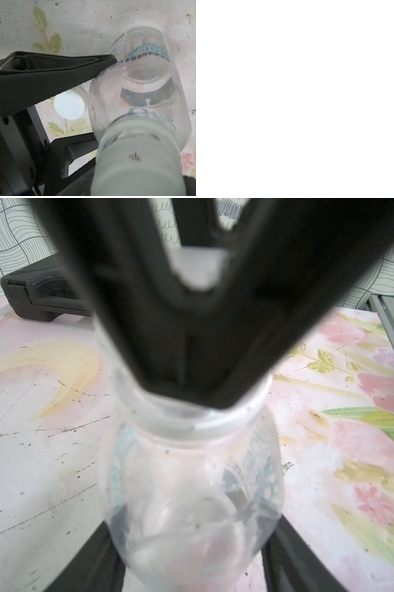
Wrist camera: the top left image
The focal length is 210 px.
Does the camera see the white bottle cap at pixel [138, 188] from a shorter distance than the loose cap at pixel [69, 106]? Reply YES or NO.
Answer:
YES
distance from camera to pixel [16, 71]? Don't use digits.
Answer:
one hundred thirty-four millimetres
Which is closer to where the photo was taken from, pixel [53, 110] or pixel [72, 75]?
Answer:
pixel [72, 75]
